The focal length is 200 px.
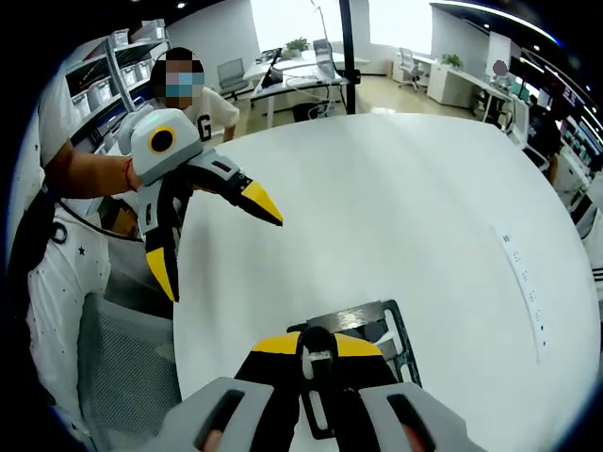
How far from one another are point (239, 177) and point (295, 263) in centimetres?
13.8

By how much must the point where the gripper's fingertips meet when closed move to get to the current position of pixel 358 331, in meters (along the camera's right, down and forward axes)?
(0.039, 0.025, 0.040)

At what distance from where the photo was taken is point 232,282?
0.26 m

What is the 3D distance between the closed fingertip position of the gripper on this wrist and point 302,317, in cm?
11.1

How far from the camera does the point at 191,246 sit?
306 mm

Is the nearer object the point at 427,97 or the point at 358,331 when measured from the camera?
the point at 358,331

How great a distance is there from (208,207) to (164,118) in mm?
245

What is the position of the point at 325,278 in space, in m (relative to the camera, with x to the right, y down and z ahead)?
(0.019, 0.053, 0.255)

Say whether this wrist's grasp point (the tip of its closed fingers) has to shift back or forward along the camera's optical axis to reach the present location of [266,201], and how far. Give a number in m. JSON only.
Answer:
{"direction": "forward", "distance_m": 0.056}

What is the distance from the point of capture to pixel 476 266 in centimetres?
23.2

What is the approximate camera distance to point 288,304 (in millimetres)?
240

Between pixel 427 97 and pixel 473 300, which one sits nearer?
pixel 473 300

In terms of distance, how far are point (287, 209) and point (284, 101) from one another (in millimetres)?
2653

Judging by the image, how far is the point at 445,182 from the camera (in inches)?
12.94

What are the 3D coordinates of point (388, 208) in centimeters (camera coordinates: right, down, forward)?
(12.6, -4.7, 30.5)

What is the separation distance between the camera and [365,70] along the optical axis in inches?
126.17

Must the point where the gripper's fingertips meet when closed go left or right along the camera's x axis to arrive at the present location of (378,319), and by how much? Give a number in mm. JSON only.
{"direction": "right", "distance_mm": 62}

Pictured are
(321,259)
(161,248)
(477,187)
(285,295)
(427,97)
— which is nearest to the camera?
(161,248)

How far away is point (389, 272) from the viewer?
249 millimetres

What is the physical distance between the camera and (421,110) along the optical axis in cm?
208.8

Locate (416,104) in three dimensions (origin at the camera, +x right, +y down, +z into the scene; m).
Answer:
(1.592, -2.003, 2.200)

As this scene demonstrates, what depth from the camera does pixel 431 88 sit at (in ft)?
7.49

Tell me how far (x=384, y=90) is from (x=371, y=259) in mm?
3625

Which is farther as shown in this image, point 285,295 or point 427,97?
point 427,97

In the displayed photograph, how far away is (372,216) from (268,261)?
6.73 inches

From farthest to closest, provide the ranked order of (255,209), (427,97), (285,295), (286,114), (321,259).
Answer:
(427,97)
(286,114)
(321,259)
(285,295)
(255,209)

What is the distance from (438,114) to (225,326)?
10.826ft
